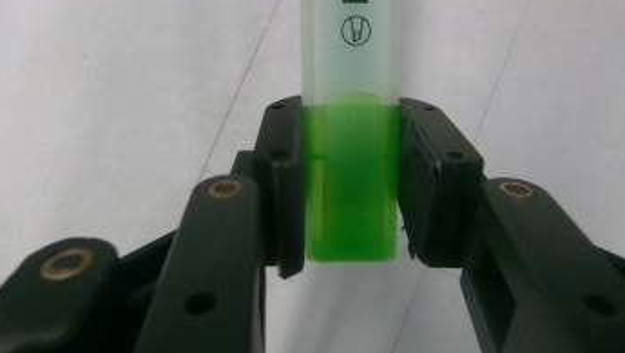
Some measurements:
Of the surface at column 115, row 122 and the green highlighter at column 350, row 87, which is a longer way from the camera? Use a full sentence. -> Out of the surface at column 115, row 122 and the green highlighter at column 350, row 87, the one further from the camera is the surface at column 115, row 122.
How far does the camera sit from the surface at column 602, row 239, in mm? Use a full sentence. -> The estimated depth of the surface at column 602, row 239 from the camera is 142mm.
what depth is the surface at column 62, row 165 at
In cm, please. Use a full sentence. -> Relative to the camera, the surface at column 62, row 165 sits at a depth of 15.9cm.
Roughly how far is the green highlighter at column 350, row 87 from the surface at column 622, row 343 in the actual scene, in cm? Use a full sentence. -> Between the green highlighter at column 350, row 87 and the surface at column 622, row 343, the distance is 6.6cm.
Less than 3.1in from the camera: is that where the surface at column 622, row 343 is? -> yes
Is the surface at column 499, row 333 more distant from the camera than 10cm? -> no
